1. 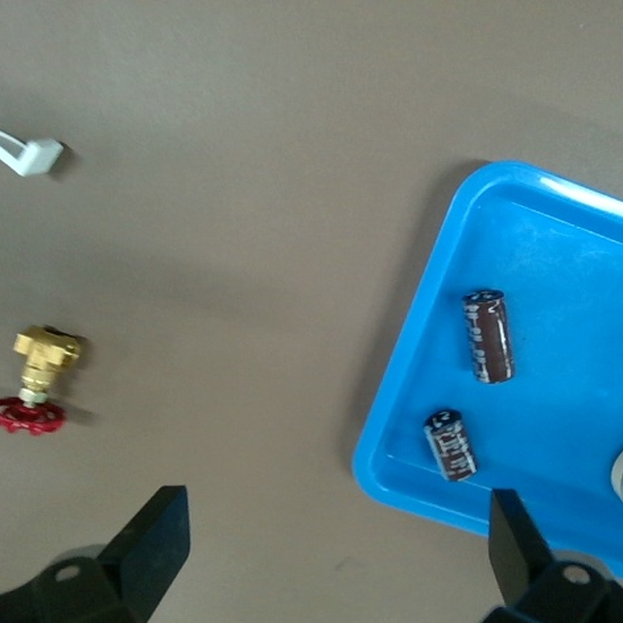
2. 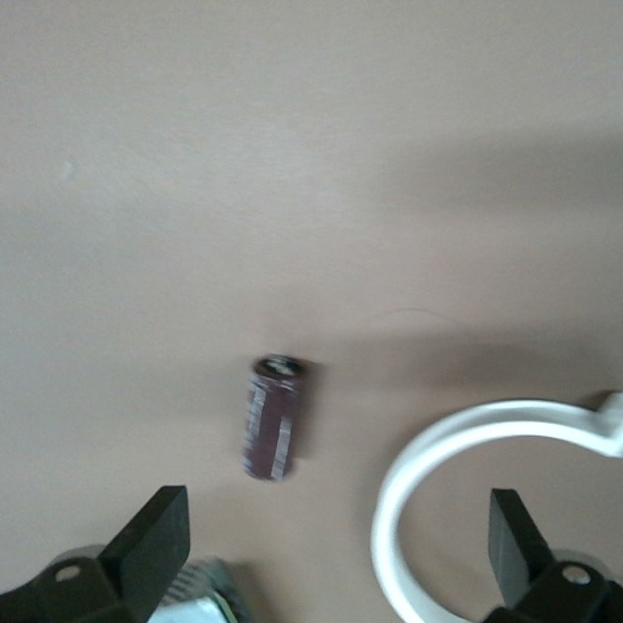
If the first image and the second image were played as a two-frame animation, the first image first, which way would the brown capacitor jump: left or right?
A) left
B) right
A
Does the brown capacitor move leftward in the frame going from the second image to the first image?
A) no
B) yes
A
